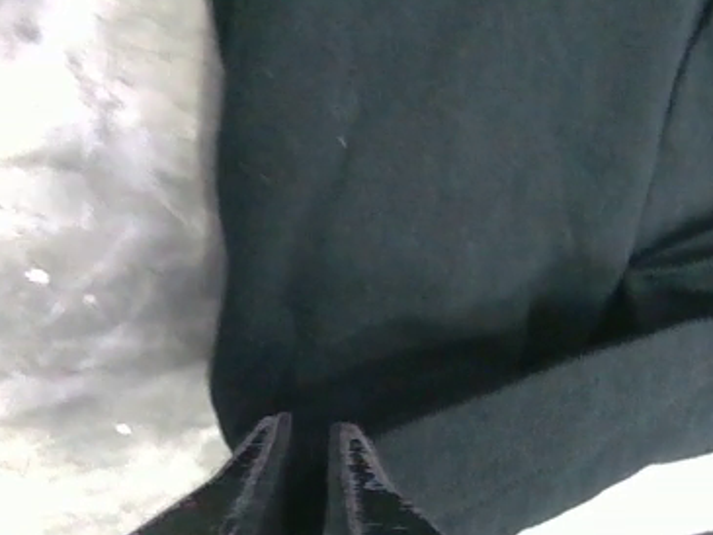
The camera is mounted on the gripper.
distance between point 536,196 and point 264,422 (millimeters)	86
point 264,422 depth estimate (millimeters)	139
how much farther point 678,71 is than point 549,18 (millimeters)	26
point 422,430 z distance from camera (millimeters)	180
